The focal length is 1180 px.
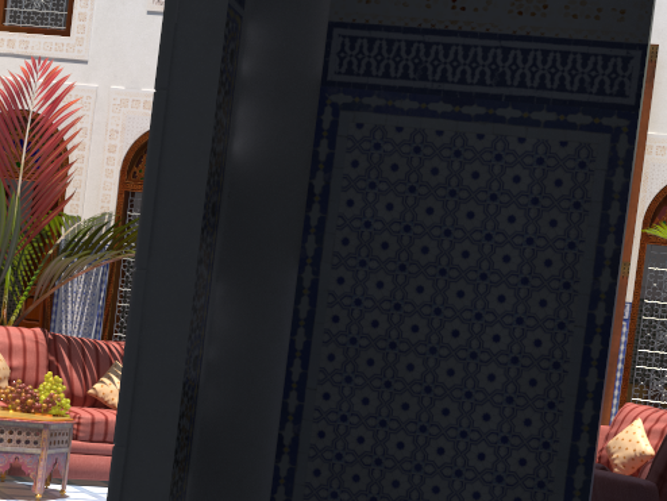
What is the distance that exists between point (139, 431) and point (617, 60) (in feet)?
2.78

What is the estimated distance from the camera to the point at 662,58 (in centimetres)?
628

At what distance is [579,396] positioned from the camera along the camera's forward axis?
5.47 ft

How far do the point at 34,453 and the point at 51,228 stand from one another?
8.46 ft

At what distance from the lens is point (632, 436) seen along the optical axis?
503 cm

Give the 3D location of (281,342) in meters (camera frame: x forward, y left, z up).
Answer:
(1.80, 0.08, -0.14)

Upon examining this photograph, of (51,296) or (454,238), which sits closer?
(454,238)

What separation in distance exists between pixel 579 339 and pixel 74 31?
19.3ft

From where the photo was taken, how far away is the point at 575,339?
1678 mm

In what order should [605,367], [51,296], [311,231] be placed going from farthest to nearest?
[51,296] → [311,231] → [605,367]

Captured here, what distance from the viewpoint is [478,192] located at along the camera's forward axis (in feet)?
5.70

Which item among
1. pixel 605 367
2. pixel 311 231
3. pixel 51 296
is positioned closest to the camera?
pixel 605 367

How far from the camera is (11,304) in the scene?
956 cm

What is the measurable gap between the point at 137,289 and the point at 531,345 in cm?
56

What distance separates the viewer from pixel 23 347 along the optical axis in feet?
18.6

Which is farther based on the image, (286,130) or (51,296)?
(51,296)

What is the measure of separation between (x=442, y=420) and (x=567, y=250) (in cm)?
31

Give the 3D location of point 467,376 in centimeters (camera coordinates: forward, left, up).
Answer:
(171, -20, -18)

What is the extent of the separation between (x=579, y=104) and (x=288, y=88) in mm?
439

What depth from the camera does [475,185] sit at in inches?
68.5

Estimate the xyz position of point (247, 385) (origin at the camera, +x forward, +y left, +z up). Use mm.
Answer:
(1802, 130, -206)

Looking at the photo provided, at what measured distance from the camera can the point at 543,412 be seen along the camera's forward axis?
1.68m
